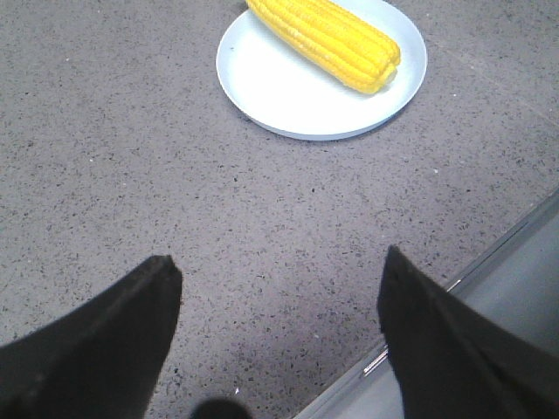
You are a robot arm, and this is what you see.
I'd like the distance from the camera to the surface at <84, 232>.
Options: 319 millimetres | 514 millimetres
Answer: 319 millimetres
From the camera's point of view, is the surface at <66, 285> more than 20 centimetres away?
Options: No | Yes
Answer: Yes
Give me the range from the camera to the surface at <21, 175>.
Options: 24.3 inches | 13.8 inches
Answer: 13.8 inches
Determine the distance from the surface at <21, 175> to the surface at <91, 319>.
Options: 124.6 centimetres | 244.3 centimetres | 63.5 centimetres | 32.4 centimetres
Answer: 32.4 centimetres
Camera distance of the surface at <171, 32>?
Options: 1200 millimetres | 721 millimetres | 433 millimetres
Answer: 433 millimetres
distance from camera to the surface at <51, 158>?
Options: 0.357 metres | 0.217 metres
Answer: 0.357 metres
